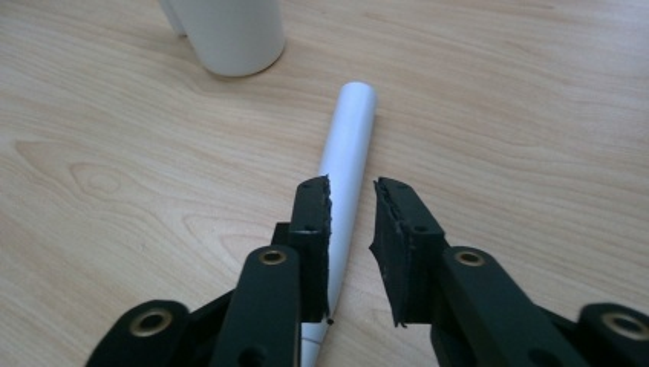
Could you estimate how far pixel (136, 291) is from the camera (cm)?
roughly 17.2 centimetres
